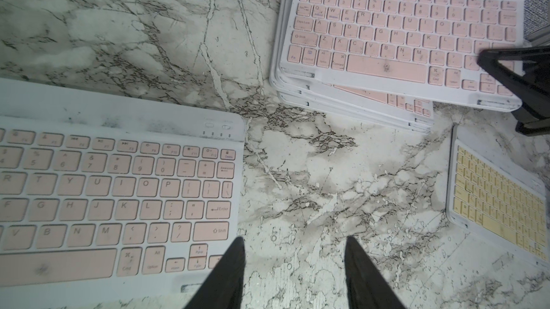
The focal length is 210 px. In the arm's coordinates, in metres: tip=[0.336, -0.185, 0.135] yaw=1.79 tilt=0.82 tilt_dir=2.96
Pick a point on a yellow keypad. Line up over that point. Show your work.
Yellow keypad: pixel (493, 202)
Spot straight below the gripper: (241, 215)
Error right in the picture ≈ 0.395 m
Error up in the picture ≈ 0.002 m
Picture right, in the arm's axes = (cos(yaw), sin(yaw)) = (cos(1.79), sin(1.79)) = (-0.217, 0.976)
Picture up, in the arm's axes = (-sin(yaw), cos(yaw)) = (-0.976, -0.217)
Move = error right × picture right + error up × picture up = 0.395 × (-0.217, 0.976) + 0.002 × (-0.976, -0.217) = (-0.088, 0.385) m
Goal = tip + move = (0.336, -0.185) + (-0.088, 0.385) = (0.248, 0.200) m
Distance to move = √((-0.088)² + 0.385²) = 0.395 m
Already lined up (within 0.02 m)? 0.395 ≥ 0.02, so no
